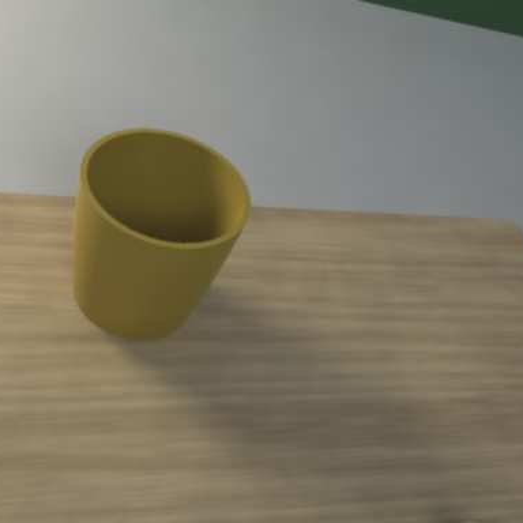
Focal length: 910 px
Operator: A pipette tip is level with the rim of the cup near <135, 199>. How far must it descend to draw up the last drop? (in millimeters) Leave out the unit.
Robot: 79
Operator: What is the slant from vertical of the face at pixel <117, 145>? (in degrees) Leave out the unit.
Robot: 4
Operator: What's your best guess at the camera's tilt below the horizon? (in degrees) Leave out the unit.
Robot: 42
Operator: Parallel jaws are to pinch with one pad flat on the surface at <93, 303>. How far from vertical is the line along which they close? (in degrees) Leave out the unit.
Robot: 81
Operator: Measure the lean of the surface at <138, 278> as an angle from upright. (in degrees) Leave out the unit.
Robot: 6
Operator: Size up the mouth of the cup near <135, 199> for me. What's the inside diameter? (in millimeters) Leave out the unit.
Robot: 85
